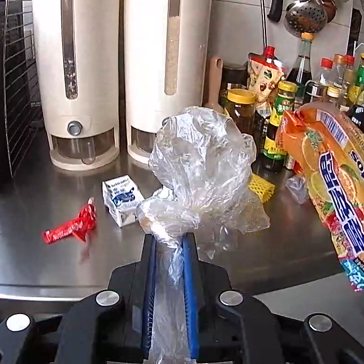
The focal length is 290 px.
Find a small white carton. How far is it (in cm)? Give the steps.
Pixel: (120, 199)
Endpoints: (107, 209), (139, 190)
Span in pixels = sqrt((139 - 107)**2 + (209 - 190)**2) = 37 px
True span ~ 5.9 cm
Distance = focal length * true span / span in pixels = 290 * 5.9 / 37 = 46.2 cm
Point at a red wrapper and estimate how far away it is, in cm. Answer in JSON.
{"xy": [71, 229], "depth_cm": 40.1}
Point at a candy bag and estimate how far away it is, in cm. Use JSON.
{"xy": [358, 196], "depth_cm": 16.5}
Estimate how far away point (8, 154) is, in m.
0.489
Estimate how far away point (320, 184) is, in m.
0.191
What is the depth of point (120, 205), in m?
0.432
